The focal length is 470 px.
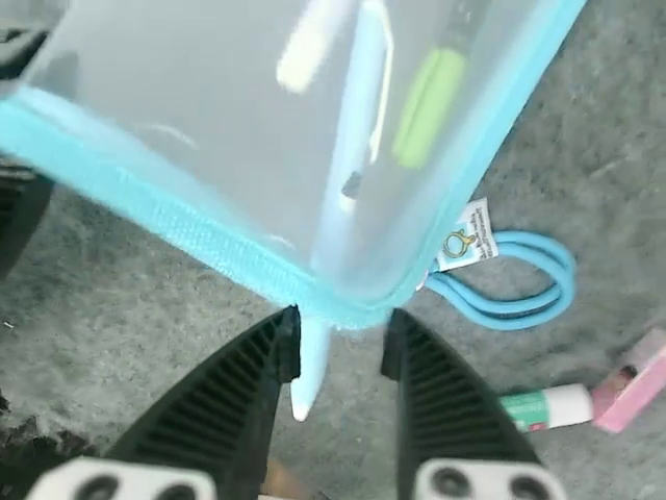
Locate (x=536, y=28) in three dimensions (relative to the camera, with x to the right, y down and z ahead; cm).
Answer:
(7.7, -8.8, 18.7)

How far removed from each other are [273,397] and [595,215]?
0.621ft

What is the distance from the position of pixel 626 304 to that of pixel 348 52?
0.19 m

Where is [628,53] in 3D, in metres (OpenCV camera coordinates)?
(0.122, -0.084, 0.201)

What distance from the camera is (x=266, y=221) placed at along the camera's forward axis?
219mm

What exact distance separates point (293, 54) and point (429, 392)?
0.492 feet

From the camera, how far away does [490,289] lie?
23.9cm

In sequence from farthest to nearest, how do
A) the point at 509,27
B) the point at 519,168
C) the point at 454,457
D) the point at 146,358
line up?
1. the point at 146,358
2. the point at 519,168
3. the point at 509,27
4. the point at 454,457

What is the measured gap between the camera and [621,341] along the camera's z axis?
250mm

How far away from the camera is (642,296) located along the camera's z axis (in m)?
0.24

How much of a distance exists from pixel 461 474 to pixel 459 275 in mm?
167

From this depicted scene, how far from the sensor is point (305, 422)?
0.27 meters

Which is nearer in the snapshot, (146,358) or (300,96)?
(300,96)

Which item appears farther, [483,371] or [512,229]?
[483,371]

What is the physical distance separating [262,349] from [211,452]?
0.104 feet

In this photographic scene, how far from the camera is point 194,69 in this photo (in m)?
0.20

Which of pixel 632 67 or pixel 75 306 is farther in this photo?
pixel 75 306

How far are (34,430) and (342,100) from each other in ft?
0.80

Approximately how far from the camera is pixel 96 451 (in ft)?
0.88

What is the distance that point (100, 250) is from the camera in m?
0.23

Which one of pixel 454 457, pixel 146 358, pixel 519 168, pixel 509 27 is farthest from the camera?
pixel 146 358

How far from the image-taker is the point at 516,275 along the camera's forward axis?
0.777 feet

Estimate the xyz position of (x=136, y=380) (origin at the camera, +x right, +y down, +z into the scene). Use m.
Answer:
(-0.111, 0.070, 0.254)
